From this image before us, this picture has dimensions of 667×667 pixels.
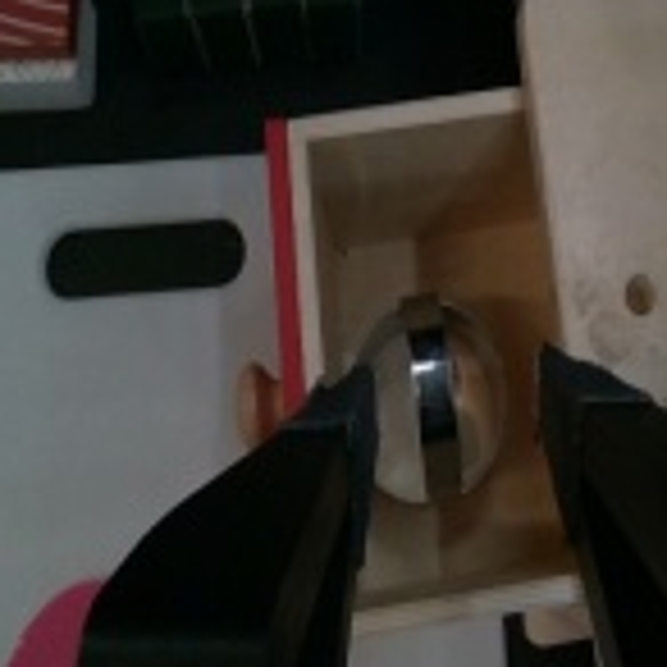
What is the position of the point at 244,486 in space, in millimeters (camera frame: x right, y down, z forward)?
(-12, 15, 97)

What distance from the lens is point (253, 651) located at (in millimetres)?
72

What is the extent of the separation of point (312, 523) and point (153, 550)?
1.9cm

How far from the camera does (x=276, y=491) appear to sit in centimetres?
9.5

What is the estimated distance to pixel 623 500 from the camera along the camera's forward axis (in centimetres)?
9.7

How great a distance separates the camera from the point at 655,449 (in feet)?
0.310

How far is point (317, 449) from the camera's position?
0.105m

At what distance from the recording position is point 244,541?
8.5 centimetres

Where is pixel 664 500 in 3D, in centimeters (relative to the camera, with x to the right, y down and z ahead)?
(4.0, 1.5, 8.4)

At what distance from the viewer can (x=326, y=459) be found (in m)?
0.102

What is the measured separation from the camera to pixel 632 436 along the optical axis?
9.8cm
